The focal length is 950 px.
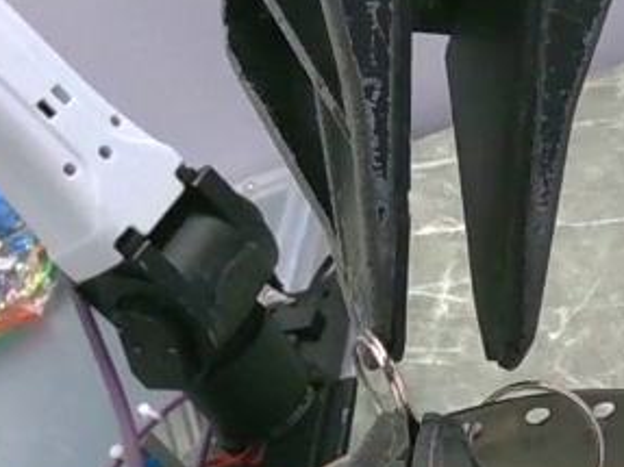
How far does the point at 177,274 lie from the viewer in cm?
44.4

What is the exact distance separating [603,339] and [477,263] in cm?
32.0

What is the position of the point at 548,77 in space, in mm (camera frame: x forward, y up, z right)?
(144, 24, 37)

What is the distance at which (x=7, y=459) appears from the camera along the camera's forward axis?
662 millimetres

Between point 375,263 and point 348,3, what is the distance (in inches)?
1.51

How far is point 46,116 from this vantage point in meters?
0.43

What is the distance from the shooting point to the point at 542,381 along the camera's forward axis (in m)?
0.46

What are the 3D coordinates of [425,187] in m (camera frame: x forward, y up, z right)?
(0.667, 0.032, 0.081)

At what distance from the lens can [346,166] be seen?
6.08 inches

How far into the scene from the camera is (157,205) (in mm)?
453

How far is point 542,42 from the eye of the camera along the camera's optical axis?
0.471 feet

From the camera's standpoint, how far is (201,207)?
0.47 meters

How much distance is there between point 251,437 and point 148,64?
1.155ft

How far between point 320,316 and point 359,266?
43.3 cm

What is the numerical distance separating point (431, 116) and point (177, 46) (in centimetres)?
19.8

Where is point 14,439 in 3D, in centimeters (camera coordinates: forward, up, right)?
(67.8, -14.4, -20.2)

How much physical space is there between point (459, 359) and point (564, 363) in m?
0.07

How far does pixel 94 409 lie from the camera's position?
0.65m
